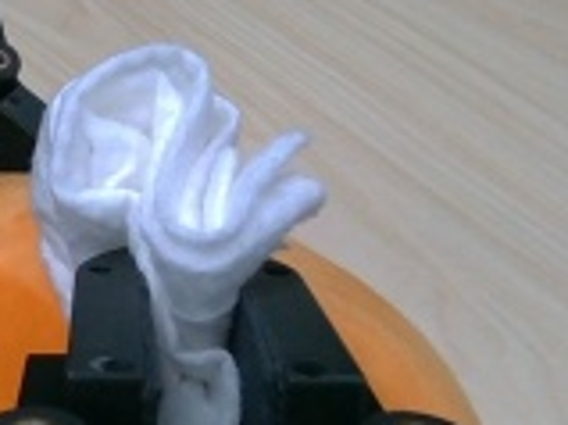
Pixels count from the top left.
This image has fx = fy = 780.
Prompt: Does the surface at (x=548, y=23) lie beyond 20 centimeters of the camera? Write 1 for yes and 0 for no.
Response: 1

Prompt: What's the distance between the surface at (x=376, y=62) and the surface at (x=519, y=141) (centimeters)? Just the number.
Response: 6.9

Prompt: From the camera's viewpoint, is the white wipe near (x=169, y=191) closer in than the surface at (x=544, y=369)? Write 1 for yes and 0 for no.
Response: 1

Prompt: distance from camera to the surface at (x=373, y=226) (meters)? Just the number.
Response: 0.295

